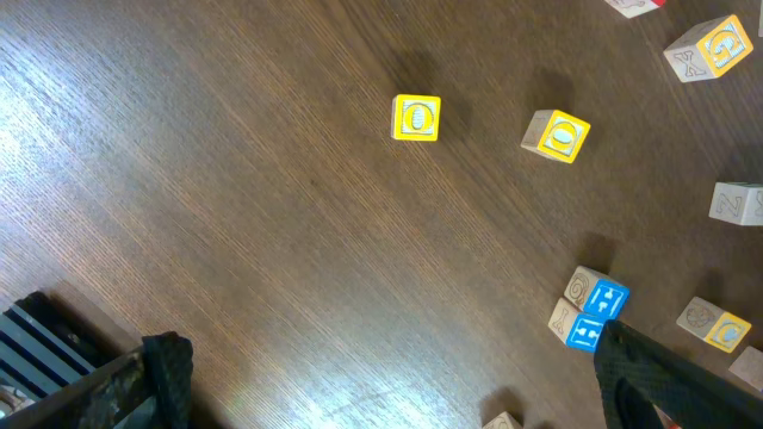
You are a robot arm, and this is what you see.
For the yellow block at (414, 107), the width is 3.3 centimetres.
